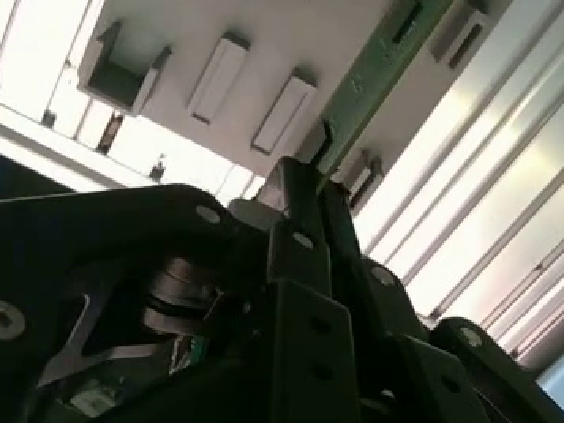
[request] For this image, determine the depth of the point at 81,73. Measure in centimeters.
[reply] It's about 35.6 cm away.
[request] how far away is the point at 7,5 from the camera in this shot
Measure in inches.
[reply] I'd say 15.0 in.
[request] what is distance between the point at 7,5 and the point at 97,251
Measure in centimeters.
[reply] About 34.9 cm apart.
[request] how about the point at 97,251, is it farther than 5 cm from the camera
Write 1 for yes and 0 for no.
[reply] 1
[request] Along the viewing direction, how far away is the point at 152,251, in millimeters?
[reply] Its depth is about 101 mm.
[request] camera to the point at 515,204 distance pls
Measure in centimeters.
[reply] I'd estimate 44.1 cm.
